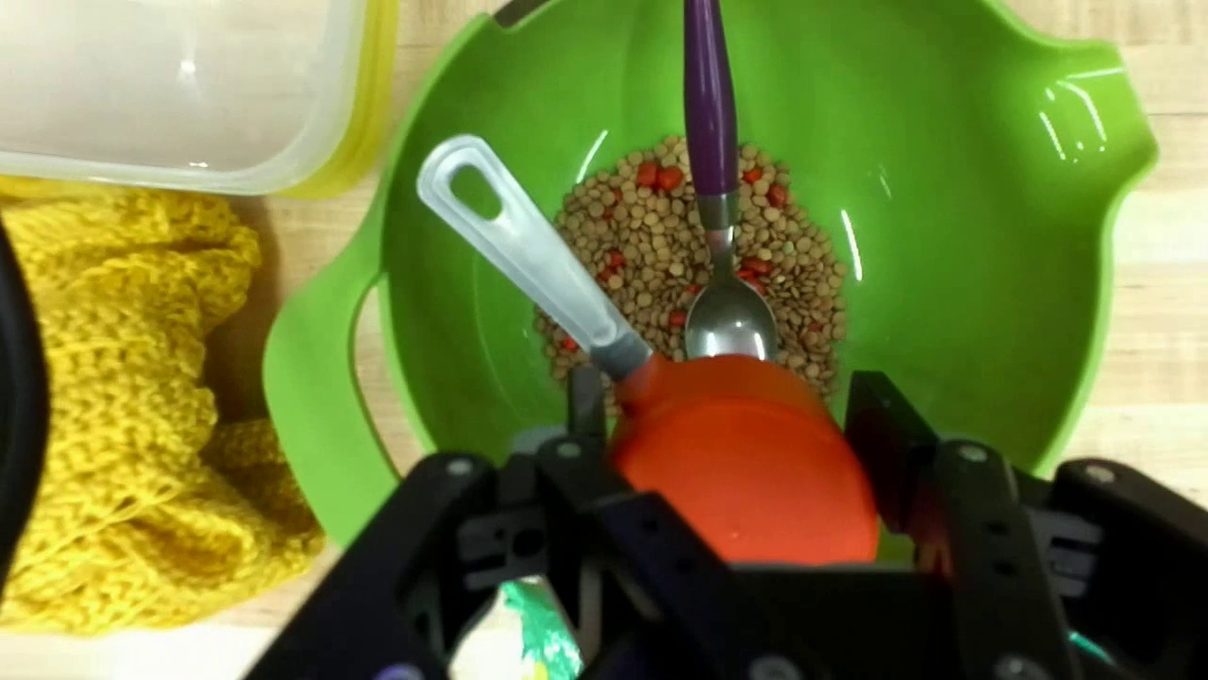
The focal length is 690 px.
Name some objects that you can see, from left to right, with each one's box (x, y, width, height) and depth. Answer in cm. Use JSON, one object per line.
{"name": "yellow knitted cloth", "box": [0, 178, 323, 456], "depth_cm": 21.9}
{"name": "clear plastic container", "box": [0, 0, 396, 195], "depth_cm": 27.5}
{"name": "green mixing bowl", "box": [265, 0, 891, 543], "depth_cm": 21.0}
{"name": "purple handled spoon", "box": [684, 0, 95, 360], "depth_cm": 23.8}

